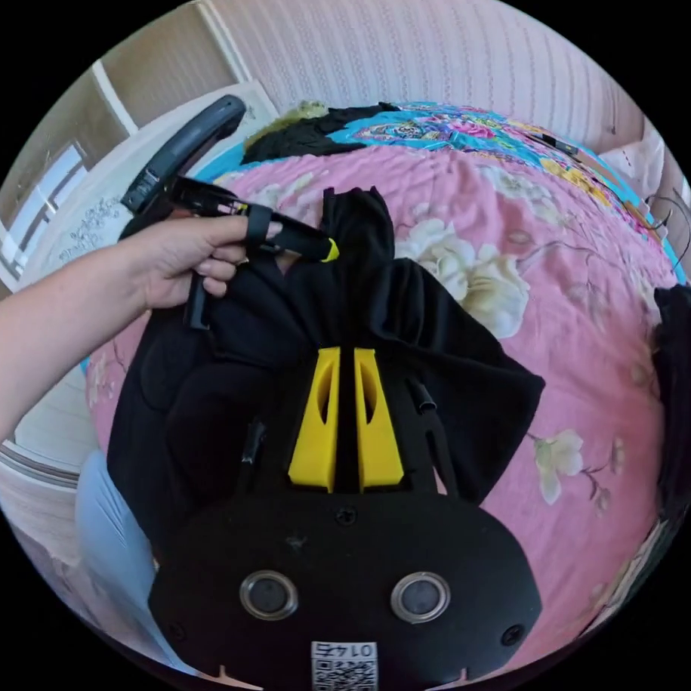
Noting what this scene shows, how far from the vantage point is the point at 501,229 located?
0.613 ft

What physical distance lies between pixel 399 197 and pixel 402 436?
0.966 feet

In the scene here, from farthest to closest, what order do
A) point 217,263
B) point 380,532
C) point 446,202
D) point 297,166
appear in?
1. point 297,166
2. point 446,202
3. point 217,263
4. point 380,532

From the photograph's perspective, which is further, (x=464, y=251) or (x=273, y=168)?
(x=273, y=168)

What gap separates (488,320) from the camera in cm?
15.3

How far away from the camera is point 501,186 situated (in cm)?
21.2

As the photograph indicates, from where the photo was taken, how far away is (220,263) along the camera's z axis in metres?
0.155

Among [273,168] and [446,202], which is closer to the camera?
[446,202]

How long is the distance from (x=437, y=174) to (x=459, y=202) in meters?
0.091

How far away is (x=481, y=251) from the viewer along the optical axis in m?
0.183

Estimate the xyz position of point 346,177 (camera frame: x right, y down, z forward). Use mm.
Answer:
(1, -279, 289)

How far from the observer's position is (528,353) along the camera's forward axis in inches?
5.21

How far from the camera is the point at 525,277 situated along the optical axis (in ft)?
0.516

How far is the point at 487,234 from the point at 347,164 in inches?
11.43

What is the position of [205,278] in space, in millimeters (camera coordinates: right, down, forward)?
(-122, -59, 158)

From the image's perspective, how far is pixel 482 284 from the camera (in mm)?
168

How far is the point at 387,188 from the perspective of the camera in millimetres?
256

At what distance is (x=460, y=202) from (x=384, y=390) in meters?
0.272

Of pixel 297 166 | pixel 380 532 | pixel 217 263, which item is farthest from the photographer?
pixel 297 166

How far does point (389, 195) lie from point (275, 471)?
322 millimetres

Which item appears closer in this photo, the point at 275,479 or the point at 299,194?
the point at 275,479

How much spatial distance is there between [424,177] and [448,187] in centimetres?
4.5

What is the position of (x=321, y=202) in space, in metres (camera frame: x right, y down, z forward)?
(-0.036, -0.212, 0.273)
